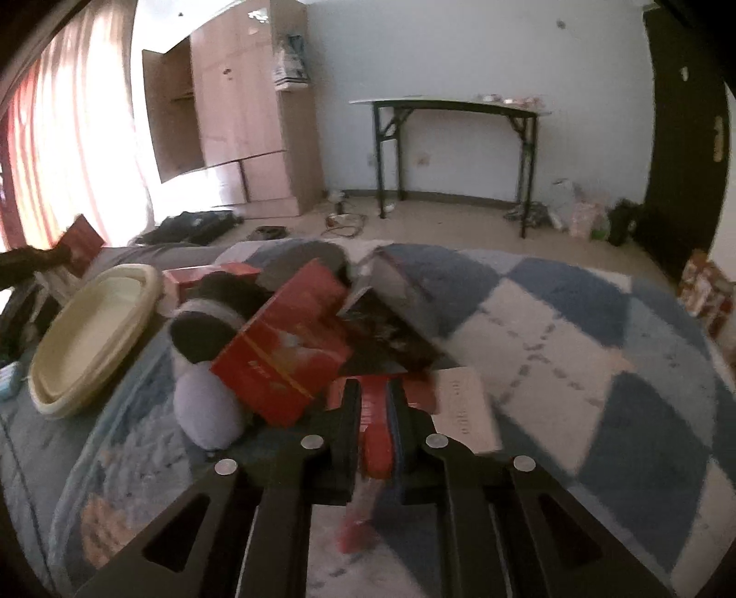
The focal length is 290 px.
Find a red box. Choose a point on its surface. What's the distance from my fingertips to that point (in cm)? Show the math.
Where the fingertips would meet: pixel (372, 386), depth ≈ 12.9 cm
Red box: pixel (292, 349), depth ≈ 14.2 cm
Ahead = object depth − fingertip depth = 14.2 − 12.9 = 1.3 cm
Right of the fingertips ≈ -4.1 cm
Down from the fingertips ≈ -1.5 cm
Distance = √(ahead² + right² + down²) = √(1.3² + (-4.1)² + (-1.5)²) = 4.6 cm
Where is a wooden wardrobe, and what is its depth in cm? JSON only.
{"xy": [256, 134], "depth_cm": 129.6}
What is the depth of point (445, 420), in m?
0.124
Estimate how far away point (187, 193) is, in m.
1.656
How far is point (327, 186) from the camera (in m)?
1.779
